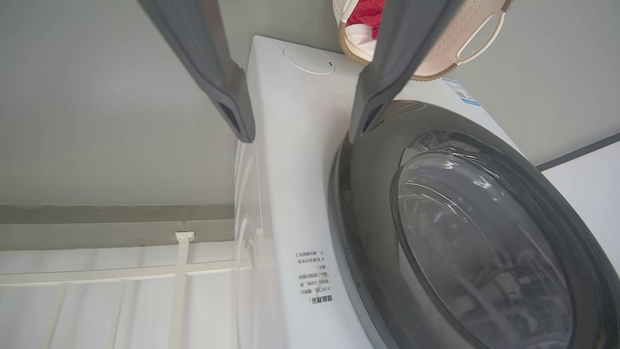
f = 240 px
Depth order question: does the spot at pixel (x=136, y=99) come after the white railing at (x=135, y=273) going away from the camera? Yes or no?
no

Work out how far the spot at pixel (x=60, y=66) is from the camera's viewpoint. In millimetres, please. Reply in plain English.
It's roughly 496 mm from the lens.

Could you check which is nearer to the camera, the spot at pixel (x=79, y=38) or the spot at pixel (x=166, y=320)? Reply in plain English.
It's the spot at pixel (x=79, y=38).

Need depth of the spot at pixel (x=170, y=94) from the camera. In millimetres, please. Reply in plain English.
It's roughly 614 mm from the lens.

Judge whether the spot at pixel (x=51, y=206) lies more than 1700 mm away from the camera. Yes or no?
no

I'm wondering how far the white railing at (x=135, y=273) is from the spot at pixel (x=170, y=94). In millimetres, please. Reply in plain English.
About 840 mm.

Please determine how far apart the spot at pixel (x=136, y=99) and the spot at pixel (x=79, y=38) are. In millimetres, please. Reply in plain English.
Approximately 175 mm.

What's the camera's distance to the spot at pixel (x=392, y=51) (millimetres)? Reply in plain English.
Estimated at 68 mm.

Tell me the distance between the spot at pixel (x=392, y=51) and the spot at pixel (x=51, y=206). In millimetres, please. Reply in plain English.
About 1346 mm.

